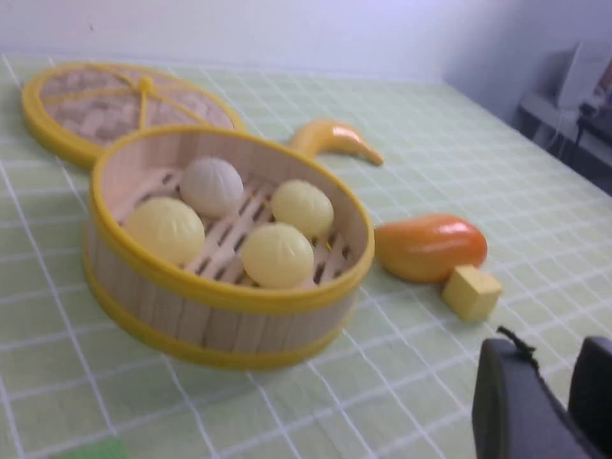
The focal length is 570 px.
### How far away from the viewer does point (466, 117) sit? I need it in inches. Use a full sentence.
Measured from the camera, point (466, 117) is 41.9 inches away.

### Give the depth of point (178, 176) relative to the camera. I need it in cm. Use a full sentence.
The range from the camera to point (178, 176) is 52.5 centimetres.

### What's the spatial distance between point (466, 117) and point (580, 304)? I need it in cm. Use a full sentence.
The vector from point (466, 117) to point (580, 304) has a length of 52.3 centimetres.

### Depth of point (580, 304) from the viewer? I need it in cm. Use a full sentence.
In camera coordinates, point (580, 304) has a depth of 63.2 centimetres.

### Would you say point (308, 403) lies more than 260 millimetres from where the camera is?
Yes.

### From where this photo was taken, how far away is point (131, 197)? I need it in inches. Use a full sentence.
Point (131, 197) sits 18.7 inches from the camera.

